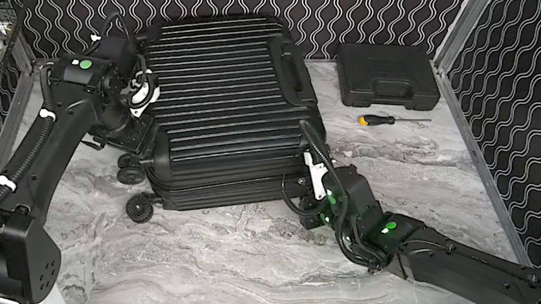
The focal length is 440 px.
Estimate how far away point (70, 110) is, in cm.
53.2
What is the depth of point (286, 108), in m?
0.864
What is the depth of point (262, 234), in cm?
91.3
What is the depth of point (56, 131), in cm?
51.2
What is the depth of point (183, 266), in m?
0.871
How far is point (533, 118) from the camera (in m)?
0.910
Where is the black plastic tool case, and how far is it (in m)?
(395, 75), 1.126 m
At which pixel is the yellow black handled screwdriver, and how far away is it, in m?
(364, 119), 1.079 m
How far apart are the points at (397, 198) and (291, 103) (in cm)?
33.9
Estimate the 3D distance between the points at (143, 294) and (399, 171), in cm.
62.6
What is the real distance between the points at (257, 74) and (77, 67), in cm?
43.8
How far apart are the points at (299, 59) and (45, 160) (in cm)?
62.1
